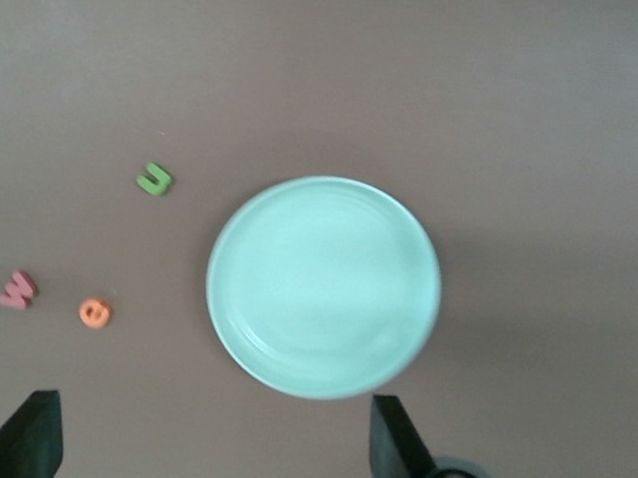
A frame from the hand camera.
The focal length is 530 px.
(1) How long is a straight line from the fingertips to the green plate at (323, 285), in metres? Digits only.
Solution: 0.316
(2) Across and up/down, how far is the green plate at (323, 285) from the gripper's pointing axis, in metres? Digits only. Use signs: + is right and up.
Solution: (0.074, -0.039)
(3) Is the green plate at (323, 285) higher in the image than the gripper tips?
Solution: yes
